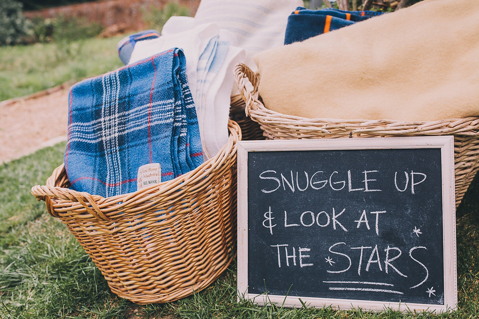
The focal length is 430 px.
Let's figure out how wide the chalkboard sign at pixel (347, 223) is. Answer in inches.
approximately 17.8 in

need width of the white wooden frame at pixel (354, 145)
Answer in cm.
approximately 44.1 cm

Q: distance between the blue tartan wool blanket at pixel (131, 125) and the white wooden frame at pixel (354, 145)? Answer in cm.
approximately 51.9 cm

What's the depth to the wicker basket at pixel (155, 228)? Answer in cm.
approximately 91.2 cm

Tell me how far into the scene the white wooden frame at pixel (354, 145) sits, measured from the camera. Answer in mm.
approximately 888 mm

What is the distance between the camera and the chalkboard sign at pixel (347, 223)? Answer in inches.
approximately 35.6 in

